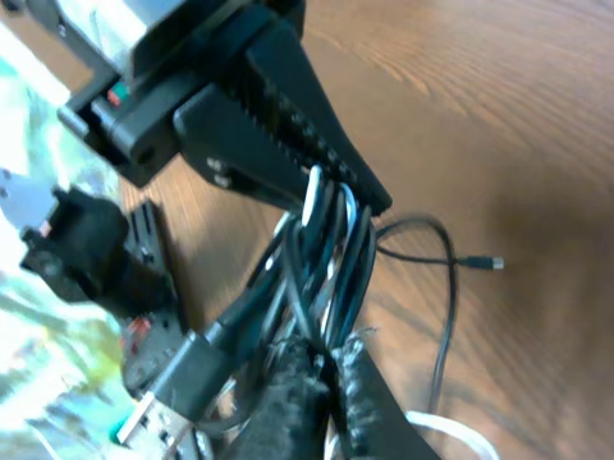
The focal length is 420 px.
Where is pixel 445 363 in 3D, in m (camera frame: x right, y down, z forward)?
(0.107, 0.103, 0.315)

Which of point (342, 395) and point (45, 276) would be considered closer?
point (342, 395)

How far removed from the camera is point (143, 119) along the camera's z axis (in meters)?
0.14

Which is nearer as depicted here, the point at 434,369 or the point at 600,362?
the point at 600,362

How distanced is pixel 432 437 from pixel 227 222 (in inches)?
13.87

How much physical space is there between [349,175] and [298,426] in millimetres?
107

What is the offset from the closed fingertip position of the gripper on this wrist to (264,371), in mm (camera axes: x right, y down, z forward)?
(-14, 3, 16)

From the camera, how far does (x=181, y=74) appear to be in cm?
14.0

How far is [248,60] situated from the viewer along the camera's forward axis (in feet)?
0.47

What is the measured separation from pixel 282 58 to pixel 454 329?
26.2 cm

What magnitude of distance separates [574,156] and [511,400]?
0.768 feet

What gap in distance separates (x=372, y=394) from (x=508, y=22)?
618mm

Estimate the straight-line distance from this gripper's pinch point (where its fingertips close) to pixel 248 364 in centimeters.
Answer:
2.5

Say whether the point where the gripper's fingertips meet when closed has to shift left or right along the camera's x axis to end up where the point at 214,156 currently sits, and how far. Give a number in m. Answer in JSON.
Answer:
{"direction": "left", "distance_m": 0.035}

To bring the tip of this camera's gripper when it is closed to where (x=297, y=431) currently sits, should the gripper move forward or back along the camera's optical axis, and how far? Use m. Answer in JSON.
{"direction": "back", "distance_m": 0.032}

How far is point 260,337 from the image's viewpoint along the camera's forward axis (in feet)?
0.38

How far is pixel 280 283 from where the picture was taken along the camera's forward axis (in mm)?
122

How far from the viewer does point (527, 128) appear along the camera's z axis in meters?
0.42

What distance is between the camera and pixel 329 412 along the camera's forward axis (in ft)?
0.23

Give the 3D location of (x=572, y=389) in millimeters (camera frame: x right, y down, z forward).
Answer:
(177, 106, 269)

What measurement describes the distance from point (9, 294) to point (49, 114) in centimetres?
50.7

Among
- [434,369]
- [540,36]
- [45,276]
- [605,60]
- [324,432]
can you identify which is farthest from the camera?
[540,36]

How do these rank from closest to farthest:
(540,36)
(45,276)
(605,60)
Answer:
(45,276) → (605,60) → (540,36)

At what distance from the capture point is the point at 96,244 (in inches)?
14.76

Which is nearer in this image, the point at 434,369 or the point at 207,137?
the point at 207,137

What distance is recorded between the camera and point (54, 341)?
1208 mm

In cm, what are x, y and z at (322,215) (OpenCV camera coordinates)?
(0.5, -0.5, 13.4)
